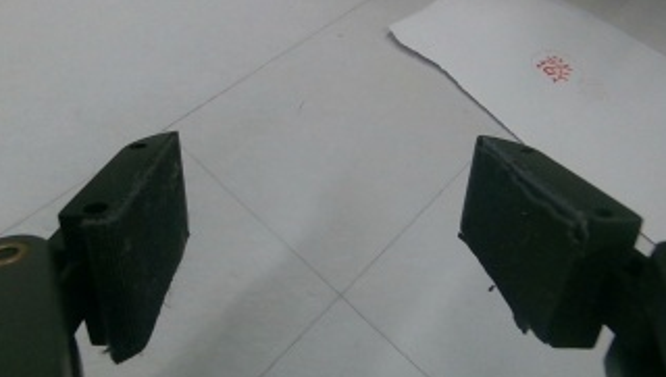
<question>Which is nearer in depth, point x=290, y=23 or point x=32, y=101?</question>
<answer>point x=32, y=101</answer>
<question>Quick one: point x=225, y=19 or point x=286, y=296, which is farther out from the camera?</question>
<answer>point x=225, y=19</answer>
<question>What's the camera's distance to the paper seen at x=585, y=115 (cm)? Number only.</question>
<answer>20.7</answer>
<question>Depth to point x=388, y=38, please. Answer in cm. Number only.</question>
<answer>21.7</answer>
<question>How far off is point x=198, y=275 from whoever took this picture (cm)? Number only.</question>
<answer>14.1</answer>
<question>What's the camera depth reading for point x=259, y=300 (cm)? Number only.</question>
<answer>13.9</answer>
<question>Give the 3D distance separating point x=198, y=275 and the paper seen at x=585, y=115. Answer in cm. Number only.</question>
<answer>17.6</answer>
